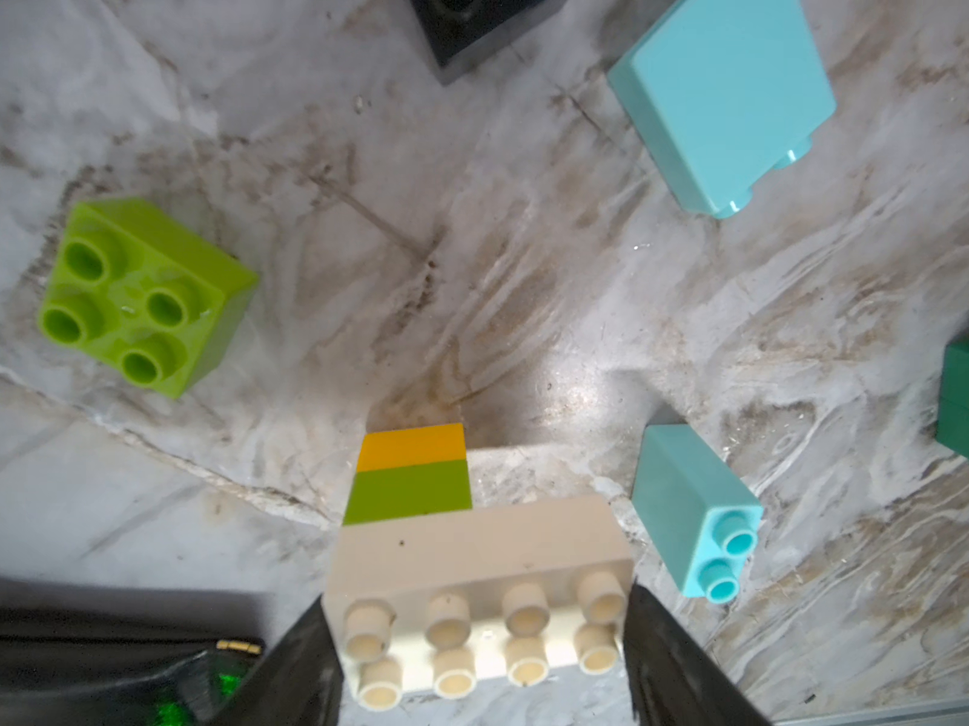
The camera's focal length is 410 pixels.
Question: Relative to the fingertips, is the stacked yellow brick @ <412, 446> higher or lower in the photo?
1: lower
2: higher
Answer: 2: higher

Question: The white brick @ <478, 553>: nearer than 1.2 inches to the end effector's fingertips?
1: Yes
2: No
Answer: 1: Yes

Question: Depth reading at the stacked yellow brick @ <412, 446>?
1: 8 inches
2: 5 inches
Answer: 2: 5 inches

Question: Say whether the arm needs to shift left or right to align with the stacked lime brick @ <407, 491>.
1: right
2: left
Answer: 2: left

